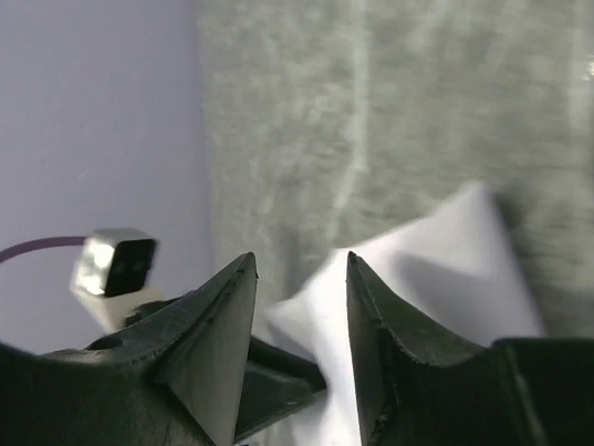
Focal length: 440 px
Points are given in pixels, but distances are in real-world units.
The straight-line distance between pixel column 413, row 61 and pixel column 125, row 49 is 536 millimeters.
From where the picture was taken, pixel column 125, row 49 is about 585 millimeters away.
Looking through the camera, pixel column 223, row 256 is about 616 millimeters away.
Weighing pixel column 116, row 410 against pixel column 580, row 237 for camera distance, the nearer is pixel column 116, row 410.
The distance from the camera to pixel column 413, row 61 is 158 millimeters.
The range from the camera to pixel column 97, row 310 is 291 millimeters.
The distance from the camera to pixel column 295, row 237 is 311 millimeters.
